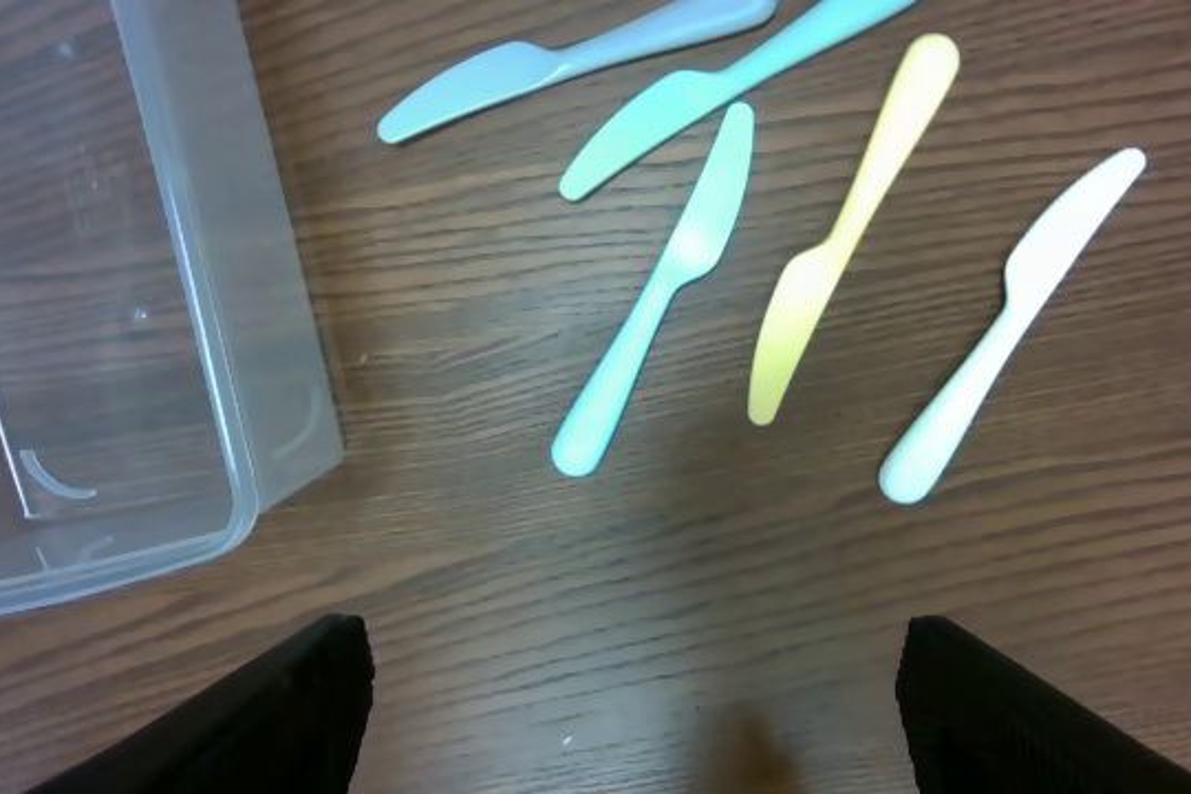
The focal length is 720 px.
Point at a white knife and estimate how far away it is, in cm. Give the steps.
Pixel: (1048, 252)
Edges: (889, 495), (1115, 155)
Span in the image = √((1115 - 889)² + (495 - 155)²) = 408 px
Actual span ≈ 16.8 cm
Distance = focal length · actual span / span in the image = 720 · 16.8 / 408 = 29.6 cm
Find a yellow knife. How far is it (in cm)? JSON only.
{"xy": [812, 274], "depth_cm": 29.9}
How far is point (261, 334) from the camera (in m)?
0.27
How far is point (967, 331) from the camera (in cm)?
30.4
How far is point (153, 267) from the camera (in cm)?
32.1
